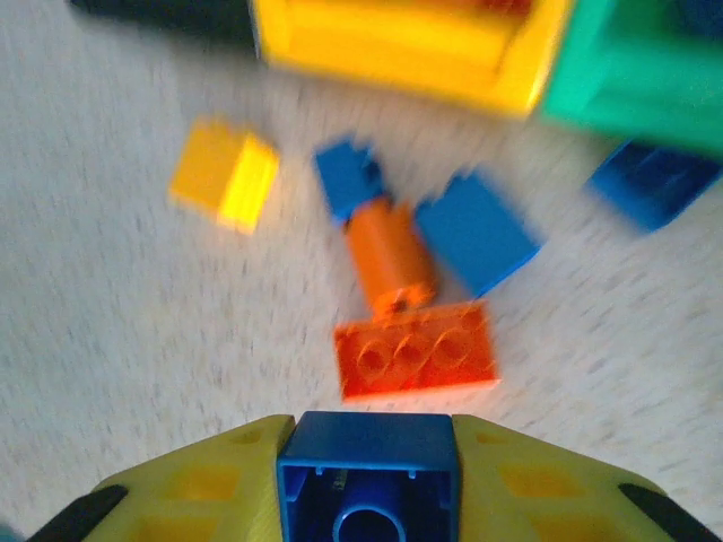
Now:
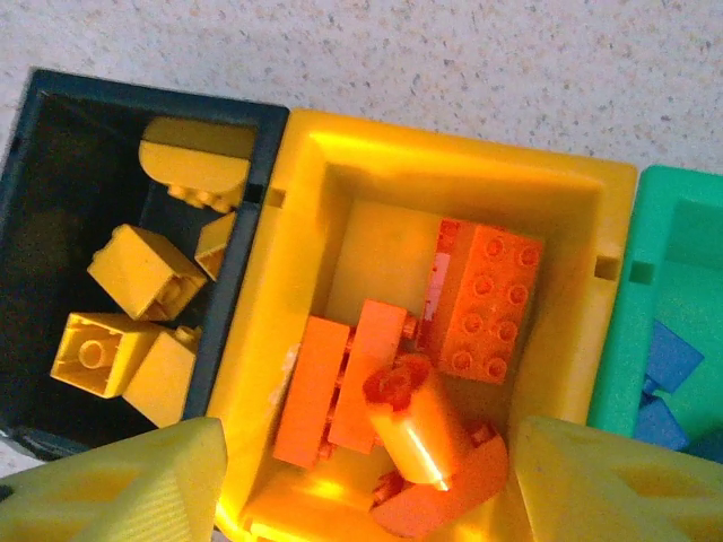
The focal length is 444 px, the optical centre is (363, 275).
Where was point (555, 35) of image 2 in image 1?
out of view
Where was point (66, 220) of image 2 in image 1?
out of view
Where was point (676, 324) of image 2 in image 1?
out of view
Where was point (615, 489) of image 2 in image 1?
on the gripper
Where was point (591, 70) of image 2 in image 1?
out of view
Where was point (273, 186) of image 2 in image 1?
out of view
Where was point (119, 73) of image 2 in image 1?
out of view
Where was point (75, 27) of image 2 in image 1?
out of view
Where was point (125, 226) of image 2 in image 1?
out of view
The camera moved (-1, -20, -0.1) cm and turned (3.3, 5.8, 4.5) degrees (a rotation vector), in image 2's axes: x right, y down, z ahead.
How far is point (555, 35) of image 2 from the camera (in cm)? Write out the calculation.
Same point in image 1: out of view, so can't triangulate
Depth by eye ~ 22.5 cm
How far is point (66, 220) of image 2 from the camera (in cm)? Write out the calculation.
Same point in image 1: out of view, so can't triangulate
Depth by eye ~ 20.8 cm
